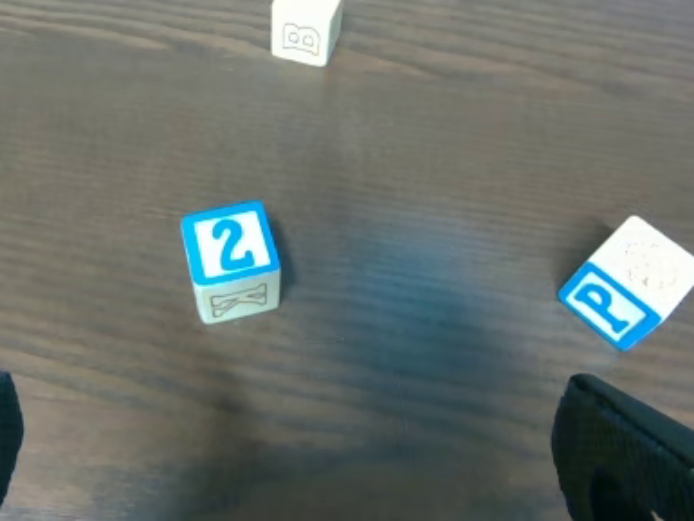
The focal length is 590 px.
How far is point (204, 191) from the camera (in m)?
0.25
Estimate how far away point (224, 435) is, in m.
0.20
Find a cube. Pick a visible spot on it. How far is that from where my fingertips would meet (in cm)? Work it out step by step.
Where the fingertips would meet: at (275, 405), depth ≈ 9.5 cm
Cube: at (640, 274), depth ≈ 20.0 cm
Ahead = object depth − fingertip depth = 20.0 − 9.5 = 10.5 cm
Right of the fingertips ≈ 12.5 cm
Down from the fingertips ≈ -0.7 cm
Distance = √(ahead² + right² + down²) = √(10.5² + 12.5² + (-0.7)²) = 16.3 cm
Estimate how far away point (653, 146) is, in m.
0.27
